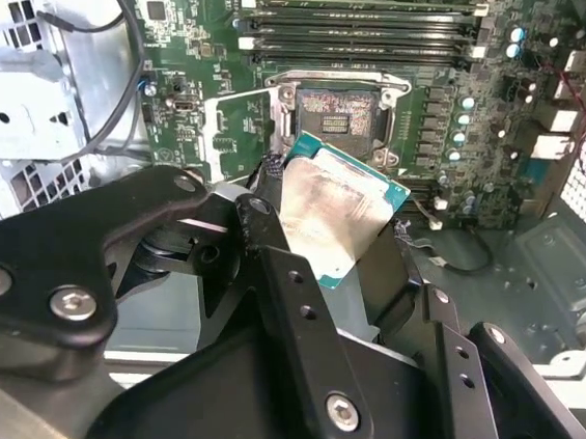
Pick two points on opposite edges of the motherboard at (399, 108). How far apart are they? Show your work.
Actual span ≈ 29.9 cm
Edges: (143, 108), (576, 108)
Span in pixels = 576 - 143 = 433 px
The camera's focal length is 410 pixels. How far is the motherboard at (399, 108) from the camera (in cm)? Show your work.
Depth = focal length * actual span / span in pixels = 410 * 29.9 / 433 = 28.3 cm
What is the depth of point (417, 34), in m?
0.267
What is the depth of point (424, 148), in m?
0.309
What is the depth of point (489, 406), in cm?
8.0
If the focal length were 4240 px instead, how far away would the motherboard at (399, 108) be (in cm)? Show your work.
Depth = focal length * actual span / span in pixels = 4240 * 29.9 / 433 = 292.8 cm
